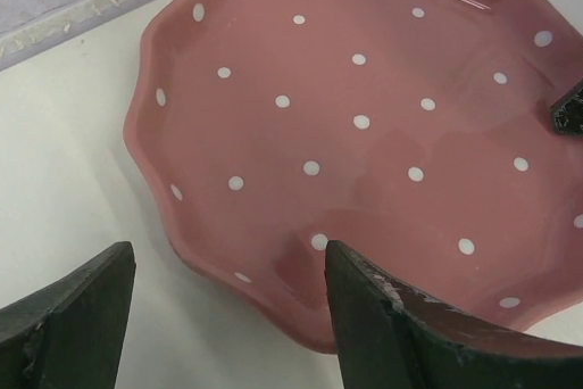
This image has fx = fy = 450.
**How distant is the plate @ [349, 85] from the gripper fingertips?
A. 9.5 cm B. 5.5 cm**
A. 9.5 cm

